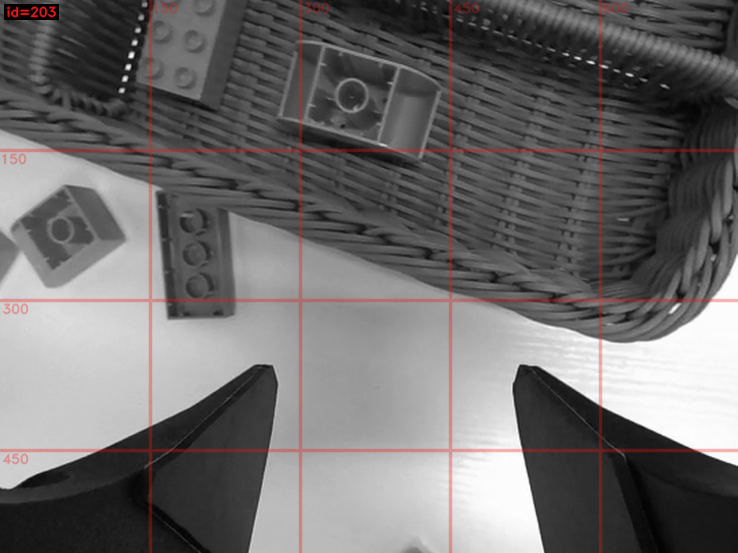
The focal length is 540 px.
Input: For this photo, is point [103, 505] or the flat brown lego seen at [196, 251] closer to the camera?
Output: That's point [103, 505].
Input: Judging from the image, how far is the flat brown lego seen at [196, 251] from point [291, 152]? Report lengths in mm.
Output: Best guess: 69 millimetres.
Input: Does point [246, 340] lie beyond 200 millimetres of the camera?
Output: yes
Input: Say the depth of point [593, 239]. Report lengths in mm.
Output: About 241 millimetres.
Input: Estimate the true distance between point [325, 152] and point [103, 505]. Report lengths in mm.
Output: Around 216 millimetres, point to point.
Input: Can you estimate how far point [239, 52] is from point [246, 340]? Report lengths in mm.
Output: It's about 140 millimetres.
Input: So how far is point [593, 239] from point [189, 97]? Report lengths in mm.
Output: About 193 millimetres, straight-line.
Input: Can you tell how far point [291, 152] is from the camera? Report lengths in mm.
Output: I'd say 262 millimetres.
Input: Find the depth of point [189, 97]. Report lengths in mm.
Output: The camera is 247 millimetres from point [189, 97].
